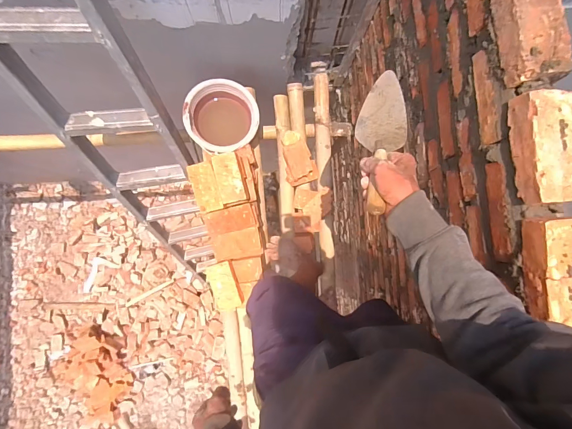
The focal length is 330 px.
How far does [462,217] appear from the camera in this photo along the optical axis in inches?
22.40

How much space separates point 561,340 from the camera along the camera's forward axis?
26.6cm

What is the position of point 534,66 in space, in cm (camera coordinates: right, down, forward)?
(33.2, -19.8, 40.6)

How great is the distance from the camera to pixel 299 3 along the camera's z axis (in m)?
0.881

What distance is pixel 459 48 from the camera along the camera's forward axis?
54.2cm

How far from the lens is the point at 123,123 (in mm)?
1103

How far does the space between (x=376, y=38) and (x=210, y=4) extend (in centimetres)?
46.7

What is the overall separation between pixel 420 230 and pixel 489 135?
0.200 meters

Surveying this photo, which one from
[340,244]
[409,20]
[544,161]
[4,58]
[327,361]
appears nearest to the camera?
[544,161]

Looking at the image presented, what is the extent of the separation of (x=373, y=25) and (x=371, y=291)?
866 mm

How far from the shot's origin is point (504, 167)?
45.5 centimetres

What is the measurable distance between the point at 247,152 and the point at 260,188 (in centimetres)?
19.5

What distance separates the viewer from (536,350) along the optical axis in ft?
0.935

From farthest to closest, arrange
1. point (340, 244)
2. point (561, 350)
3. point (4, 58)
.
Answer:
point (340, 244)
point (4, 58)
point (561, 350)

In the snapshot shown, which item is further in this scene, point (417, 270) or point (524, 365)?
point (417, 270)

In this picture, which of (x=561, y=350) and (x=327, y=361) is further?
(x=327, y=361)

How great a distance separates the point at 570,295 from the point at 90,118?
1273 millimetres

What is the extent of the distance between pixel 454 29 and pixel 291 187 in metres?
0.822

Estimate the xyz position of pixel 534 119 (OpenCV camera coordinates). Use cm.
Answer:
(32.8, -12.5, 40.2)

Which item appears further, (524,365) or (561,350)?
(524,365)

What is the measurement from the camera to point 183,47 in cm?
134.7

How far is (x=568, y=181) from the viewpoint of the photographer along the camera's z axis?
0.401m

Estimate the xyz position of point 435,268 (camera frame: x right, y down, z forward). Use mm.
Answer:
(198, 72, 415)
